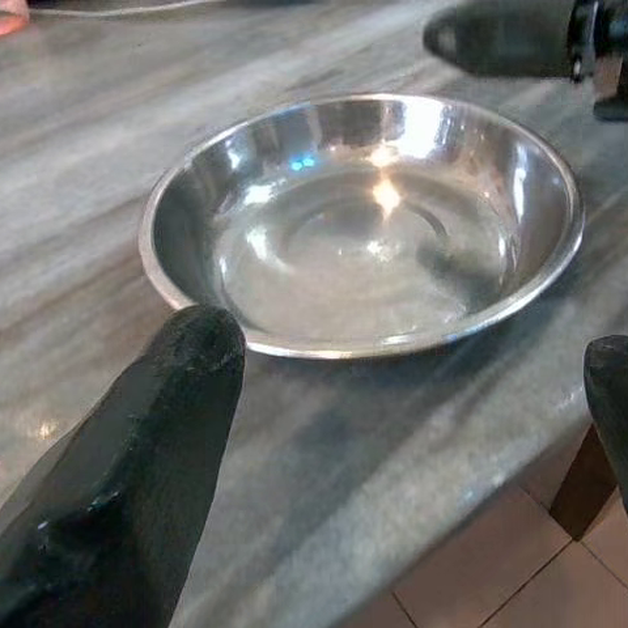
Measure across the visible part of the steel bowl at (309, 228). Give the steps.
Physical span ≈ 15.0 cm
Edges: (141, 238), (582, 214)
Span in pixels = √((582 − 141)² + (238 − 214)²) = 442 px
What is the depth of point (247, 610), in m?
0.125
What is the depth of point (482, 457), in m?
0.149
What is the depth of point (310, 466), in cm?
14.9
